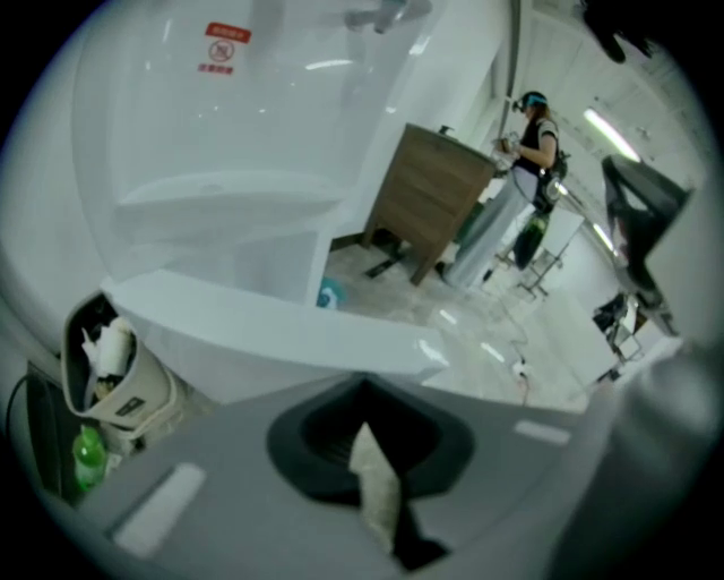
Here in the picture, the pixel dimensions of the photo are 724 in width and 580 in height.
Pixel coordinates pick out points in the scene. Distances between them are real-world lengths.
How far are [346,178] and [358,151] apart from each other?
0.040 metres

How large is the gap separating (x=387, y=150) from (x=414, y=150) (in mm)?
136

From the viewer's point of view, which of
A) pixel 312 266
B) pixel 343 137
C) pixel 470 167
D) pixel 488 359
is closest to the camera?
pixel 343 137

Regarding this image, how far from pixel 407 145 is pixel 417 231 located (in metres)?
0.448

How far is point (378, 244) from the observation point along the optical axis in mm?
1162

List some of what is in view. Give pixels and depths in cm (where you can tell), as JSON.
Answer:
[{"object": "person", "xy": [532, 124]}, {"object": "door", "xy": [261, 330]}, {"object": "wooden cabinet", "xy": [437, 199], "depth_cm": 73.0}]

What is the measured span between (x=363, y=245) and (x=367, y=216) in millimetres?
177

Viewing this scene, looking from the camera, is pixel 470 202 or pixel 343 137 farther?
pixel 470 202

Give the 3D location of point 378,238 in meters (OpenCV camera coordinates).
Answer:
(0.105, -0.360, 1.164)

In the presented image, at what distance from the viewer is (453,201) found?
0.694m

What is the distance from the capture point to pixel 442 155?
2.056 feet

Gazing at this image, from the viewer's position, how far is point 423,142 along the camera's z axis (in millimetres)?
641

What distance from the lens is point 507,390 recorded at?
0.640m

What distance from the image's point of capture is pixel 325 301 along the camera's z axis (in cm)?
56.7

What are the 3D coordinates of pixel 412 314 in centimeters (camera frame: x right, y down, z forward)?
(23.1, 11.6, 78.3)

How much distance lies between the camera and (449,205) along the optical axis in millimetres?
712

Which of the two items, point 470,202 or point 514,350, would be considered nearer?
point 470,202

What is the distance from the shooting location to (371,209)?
928 millimetres
